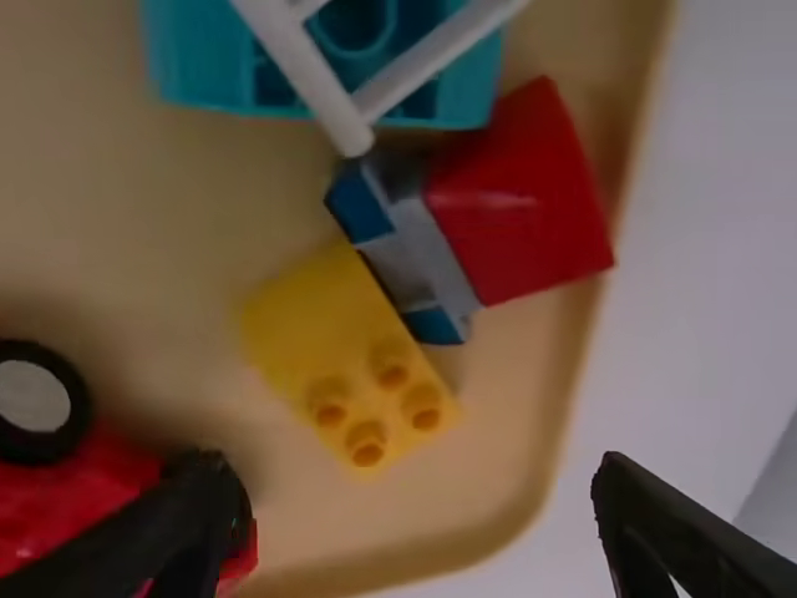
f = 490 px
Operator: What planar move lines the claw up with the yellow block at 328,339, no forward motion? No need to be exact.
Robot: Left by 18 mm, up by 19 mm.
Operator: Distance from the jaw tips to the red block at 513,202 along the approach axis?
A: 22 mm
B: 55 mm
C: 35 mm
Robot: A
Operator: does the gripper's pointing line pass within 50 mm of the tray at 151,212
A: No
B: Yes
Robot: A
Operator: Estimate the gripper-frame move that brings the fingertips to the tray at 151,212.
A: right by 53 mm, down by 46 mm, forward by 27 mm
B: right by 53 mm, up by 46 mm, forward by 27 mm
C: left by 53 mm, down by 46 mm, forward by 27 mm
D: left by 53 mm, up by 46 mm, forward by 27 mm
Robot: D
